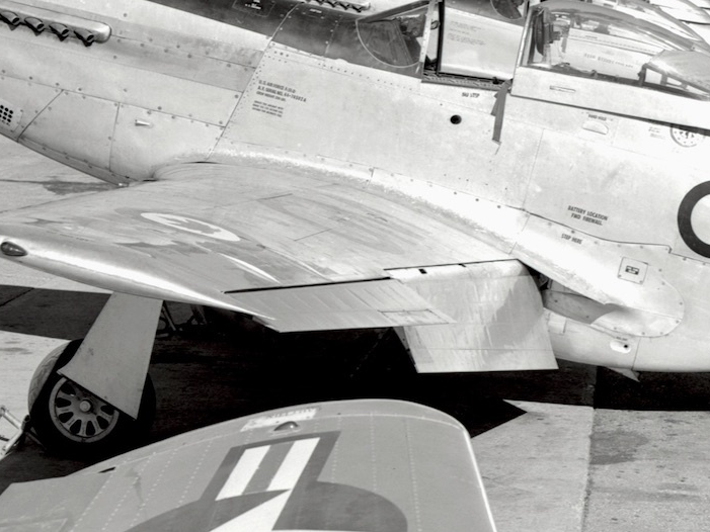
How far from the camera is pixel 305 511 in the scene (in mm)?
3479

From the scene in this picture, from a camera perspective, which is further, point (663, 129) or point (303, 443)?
point (663, 129)

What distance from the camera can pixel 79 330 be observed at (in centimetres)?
1004

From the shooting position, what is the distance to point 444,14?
26.7ft

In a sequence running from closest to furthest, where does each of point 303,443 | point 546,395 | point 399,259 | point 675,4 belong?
point 303,443, point 399,259, point 546,395, point 675,4

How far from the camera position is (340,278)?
6786mm

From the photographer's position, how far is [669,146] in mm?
7624

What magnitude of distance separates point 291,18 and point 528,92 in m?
1.66

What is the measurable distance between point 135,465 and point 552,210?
430 centimetres

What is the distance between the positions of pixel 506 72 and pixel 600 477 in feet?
7.97

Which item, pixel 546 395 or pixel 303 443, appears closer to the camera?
pixel 303 443

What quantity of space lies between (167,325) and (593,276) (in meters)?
3.58

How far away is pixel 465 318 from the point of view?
7.25m

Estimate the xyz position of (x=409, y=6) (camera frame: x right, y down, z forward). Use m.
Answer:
(0.33, -1.60, 8.50)

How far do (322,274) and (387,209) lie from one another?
4.17 feet

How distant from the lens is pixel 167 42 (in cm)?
887

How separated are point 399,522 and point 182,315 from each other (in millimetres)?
6820

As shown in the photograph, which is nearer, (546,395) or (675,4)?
(546,395)

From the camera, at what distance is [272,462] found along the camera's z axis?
12.4 ft

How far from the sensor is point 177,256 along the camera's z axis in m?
6.37

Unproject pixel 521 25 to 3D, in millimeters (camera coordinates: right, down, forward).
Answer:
(981, -1431, 8145)

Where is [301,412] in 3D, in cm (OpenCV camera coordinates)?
(-15, 42, 414)

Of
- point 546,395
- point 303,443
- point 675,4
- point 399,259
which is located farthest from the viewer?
point 675,4
